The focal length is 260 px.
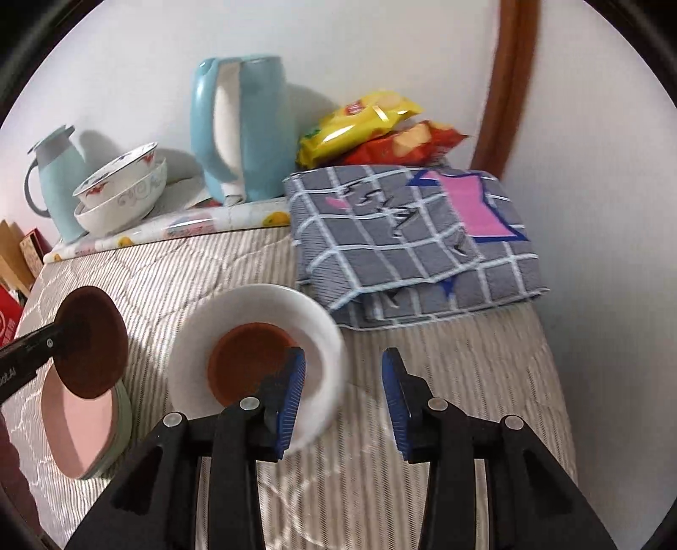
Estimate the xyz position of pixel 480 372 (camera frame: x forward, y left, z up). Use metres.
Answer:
(0.205, -0.125, -0.077)

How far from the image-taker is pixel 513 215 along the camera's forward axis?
254 millimetres

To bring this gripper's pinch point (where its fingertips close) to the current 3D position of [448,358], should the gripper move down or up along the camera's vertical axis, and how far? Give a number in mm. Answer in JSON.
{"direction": "down", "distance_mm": 26}

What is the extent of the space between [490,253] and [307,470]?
26.3 centimetres

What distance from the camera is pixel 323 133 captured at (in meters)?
0.312

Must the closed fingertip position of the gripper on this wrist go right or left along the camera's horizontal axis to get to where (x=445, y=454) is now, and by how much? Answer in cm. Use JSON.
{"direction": "right", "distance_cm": 2.5}

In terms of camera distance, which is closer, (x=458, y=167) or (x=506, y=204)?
(x=506, y=204)

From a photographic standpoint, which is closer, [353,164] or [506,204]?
[506,204]

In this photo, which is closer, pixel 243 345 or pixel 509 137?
pixel 243 345

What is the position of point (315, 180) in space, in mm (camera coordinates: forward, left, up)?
(260, 30, 115)

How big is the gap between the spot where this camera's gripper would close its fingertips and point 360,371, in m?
0.085

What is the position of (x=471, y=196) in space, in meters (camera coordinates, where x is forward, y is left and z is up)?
(0.258, -0.146, 0.105)

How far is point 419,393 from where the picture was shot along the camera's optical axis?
8.0cm

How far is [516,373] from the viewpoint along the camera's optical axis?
203 mm

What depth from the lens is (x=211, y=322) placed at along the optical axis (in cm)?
17.5

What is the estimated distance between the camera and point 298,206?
0.239 meters

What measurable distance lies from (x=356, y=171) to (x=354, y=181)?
0.015 metres

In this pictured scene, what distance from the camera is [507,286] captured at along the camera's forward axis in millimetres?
226

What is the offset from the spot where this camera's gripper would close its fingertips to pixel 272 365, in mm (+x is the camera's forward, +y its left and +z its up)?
(38, 50, -16)

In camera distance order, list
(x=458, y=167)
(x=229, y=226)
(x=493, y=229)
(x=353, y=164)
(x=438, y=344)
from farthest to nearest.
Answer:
(x=458, y=167) > (x=353, y=164) > (x=229, y=226) > (x=493, y=229) > (x=438, y=344)

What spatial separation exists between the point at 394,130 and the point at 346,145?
2.76 inches

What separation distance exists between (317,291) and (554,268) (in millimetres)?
378

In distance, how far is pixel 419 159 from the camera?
250 mm

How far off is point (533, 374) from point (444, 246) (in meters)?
0.164

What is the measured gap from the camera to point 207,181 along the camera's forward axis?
1.031 ft

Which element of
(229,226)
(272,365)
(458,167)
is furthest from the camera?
(458,167)

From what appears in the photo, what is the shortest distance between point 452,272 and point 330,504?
22.2 centimetres
